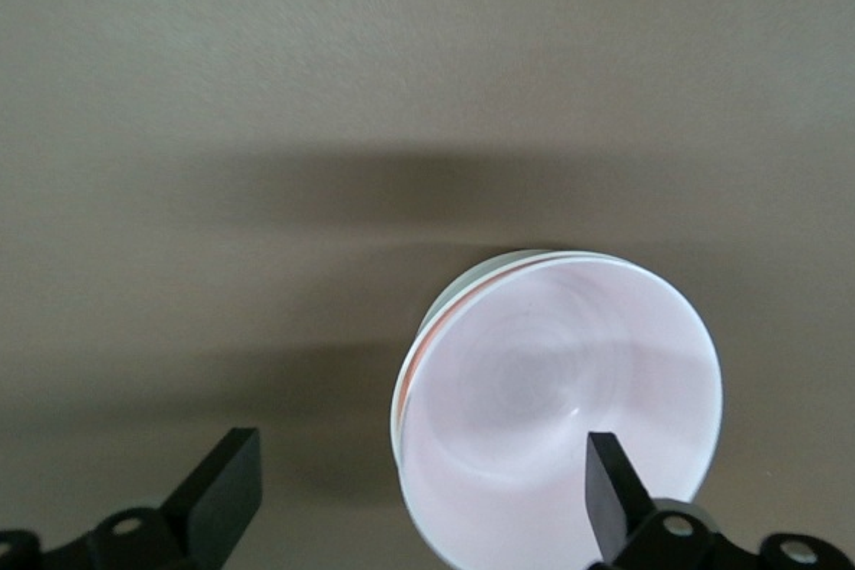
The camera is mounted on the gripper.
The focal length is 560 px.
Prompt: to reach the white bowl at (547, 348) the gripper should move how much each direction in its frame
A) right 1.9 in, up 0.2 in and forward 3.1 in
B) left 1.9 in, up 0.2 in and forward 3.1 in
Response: A)

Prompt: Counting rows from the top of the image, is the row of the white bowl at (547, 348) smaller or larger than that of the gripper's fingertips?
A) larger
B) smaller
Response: B)

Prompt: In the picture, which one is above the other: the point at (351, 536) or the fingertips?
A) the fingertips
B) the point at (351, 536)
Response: A)

